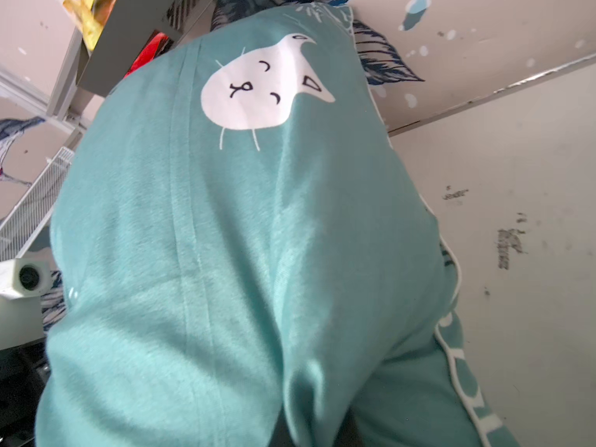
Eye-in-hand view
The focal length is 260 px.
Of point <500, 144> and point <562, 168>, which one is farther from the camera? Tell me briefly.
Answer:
Between point <562, 168> and point <500, 144>, the greater distance from the camera belongs to point <500, 144>.
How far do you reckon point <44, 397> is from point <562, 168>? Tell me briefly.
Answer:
The 3D distance between point <44, 397> and point <562, 168> comes to 469 mm.
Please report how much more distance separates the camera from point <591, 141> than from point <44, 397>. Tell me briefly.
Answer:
The additional distance from the camera to point <591, 141>, beyond point <44, 397>, is 127 mm.
